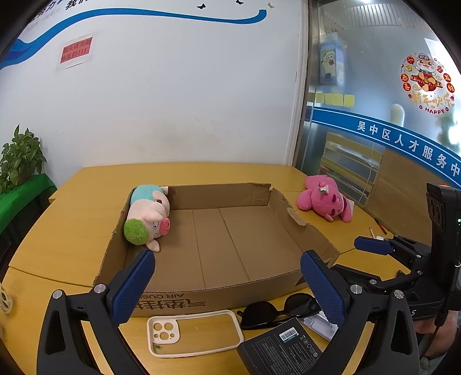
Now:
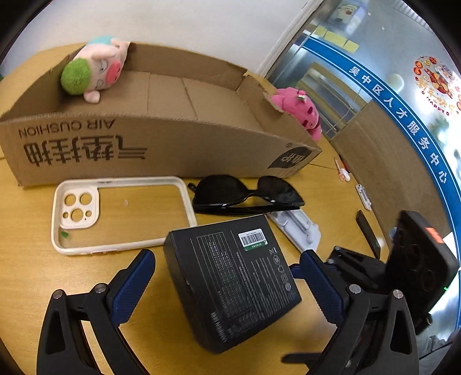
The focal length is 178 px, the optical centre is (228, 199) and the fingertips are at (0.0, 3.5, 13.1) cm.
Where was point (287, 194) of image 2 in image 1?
[309, 305]
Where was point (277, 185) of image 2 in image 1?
[301, 300]
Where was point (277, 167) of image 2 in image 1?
[303, 283]
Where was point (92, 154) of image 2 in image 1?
[171, 306]
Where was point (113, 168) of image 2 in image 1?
[185, 310]
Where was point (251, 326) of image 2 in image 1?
out of view
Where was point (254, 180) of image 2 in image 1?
[283, 301]
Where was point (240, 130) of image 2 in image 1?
[269, 279]
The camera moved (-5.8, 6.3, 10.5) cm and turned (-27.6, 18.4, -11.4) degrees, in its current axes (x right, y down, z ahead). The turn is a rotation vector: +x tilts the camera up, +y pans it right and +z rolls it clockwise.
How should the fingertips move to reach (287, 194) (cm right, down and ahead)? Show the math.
Match in image 1: (309, 305)
Lens distortion: too large to triangulate
Depth by eye: about 21.7 cm
Right of the camera: about 7.5 cm
Down from the camera: about -0.6 cm
Offset = (right, down, depth) - fingertips = (7.5, -0.6, 21.7) - (0.0, 3.5, 13.1) = (7.5, -4.1, 8.6) cm
Would closing now pinch that exact spot? no
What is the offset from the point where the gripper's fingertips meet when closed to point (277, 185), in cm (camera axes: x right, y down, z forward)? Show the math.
Match in image 1: (301, 300)
Lens distortion: too large to triangulate
Depth by eye: about 22.5 cm
Right of the camera: about 6.4 cm
Down from the camera: about -1.8 cm
Offset = (right, down, depth) - fingertips = (6.4, -1.8, 22.5) - (0.0, 3.5, 13.1) = (6.4, -5.3, 9.4) cm
Would closing now pinch that exact spot? no
